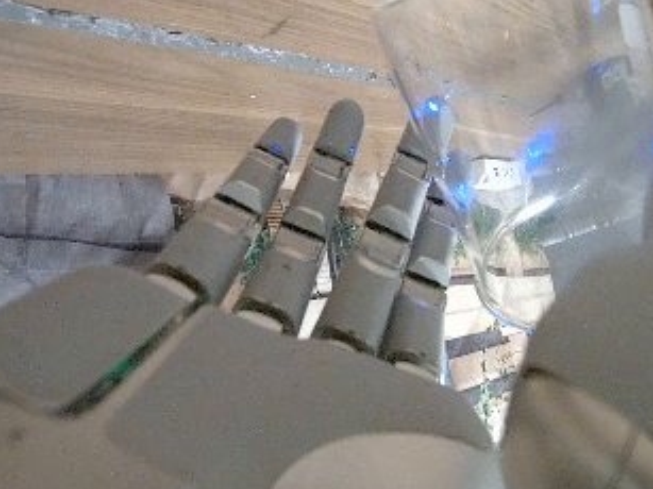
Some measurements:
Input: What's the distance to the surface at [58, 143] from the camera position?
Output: 40.2 cm
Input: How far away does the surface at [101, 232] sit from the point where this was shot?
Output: 49.7 cm
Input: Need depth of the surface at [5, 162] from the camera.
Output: 42.3 cm
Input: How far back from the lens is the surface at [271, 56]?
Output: 32.1 cm
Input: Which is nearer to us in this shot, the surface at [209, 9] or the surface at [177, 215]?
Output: the surface at [209, 9]
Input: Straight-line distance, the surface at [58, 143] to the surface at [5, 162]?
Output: 5.8 cm
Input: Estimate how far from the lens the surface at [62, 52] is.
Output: 27.7 cm
